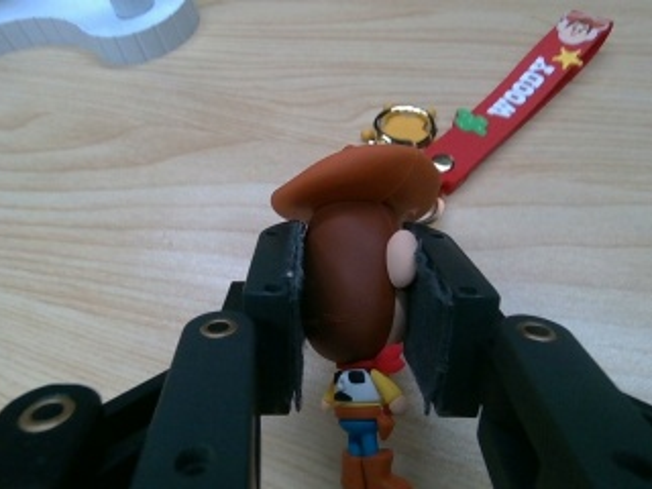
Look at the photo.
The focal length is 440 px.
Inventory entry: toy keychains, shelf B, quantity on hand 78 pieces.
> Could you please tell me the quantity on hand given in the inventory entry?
78 pieces
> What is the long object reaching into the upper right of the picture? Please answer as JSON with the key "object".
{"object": "red keychain strap"}
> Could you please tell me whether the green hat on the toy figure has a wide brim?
The toy's hat is actually orange-brown rather than green, and it does have a wide brim.
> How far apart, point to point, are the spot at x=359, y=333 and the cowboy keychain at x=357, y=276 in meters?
I get 0.012 metres.
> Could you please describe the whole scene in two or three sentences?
A black two-fingered gripper is closed around the head of a toy figure, which is seen mostly from behind or the side. The surface below has a light wood grain, and a pale grey object with a curved edge is partly in view at the top left.
